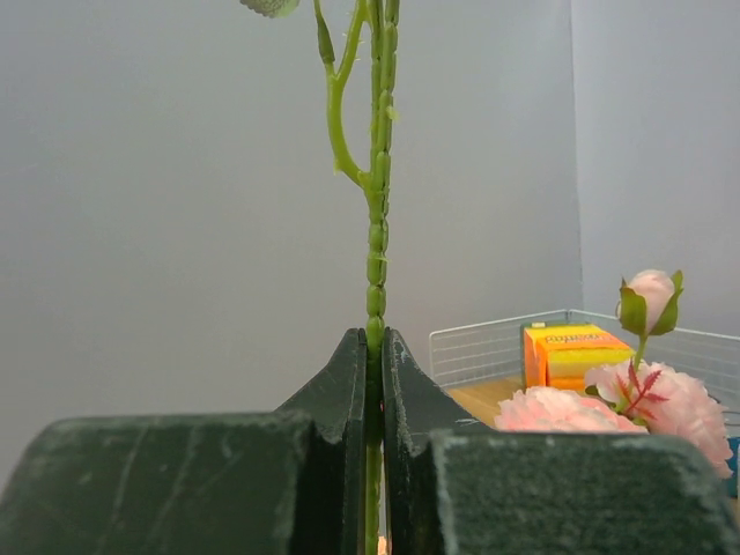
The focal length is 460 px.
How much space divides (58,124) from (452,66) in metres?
0.402

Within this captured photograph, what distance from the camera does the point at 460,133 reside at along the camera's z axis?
1.741 feet

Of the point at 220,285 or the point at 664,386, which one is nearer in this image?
the point at 664,386

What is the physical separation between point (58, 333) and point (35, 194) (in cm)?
12.3

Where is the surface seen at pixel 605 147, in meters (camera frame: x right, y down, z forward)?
(0.275, -0.167, 0.550)

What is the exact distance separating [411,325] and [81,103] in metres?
0.384

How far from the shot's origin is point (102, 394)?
0.421 meters

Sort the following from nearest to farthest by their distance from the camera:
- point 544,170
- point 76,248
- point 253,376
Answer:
point 76,248, point 253,376, point 544,170

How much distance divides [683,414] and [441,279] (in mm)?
336

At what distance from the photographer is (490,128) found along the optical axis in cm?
54.5

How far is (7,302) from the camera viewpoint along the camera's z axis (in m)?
0.388

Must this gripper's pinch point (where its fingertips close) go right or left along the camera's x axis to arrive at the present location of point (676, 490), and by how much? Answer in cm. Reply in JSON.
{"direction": "right", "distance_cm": 2.1}

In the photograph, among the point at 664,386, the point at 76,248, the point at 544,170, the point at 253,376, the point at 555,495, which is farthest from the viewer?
the point at 544,170

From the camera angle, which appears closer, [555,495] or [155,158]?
[555,495]

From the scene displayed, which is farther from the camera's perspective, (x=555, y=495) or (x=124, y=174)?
(x=124, y=174)

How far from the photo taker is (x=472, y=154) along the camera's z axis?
0.537m

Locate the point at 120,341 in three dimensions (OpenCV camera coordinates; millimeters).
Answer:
(-242, 53, 422)

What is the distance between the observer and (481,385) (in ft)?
1.649

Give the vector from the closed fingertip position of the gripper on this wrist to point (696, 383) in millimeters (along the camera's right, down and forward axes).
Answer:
(161, 32, 77)

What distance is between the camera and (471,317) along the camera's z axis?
549 mm

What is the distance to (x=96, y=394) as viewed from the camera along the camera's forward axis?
0.419 metres

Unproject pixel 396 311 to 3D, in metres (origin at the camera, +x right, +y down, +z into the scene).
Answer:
(0.019, 0.030, 0.515)

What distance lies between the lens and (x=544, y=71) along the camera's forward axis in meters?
0.569

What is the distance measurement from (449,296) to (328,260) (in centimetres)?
15.1

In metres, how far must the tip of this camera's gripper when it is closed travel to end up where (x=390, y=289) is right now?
0.361

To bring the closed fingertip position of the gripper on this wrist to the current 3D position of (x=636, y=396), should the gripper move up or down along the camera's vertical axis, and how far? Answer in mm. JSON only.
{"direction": "down", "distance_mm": 37}

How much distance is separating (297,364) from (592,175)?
43.2 cm
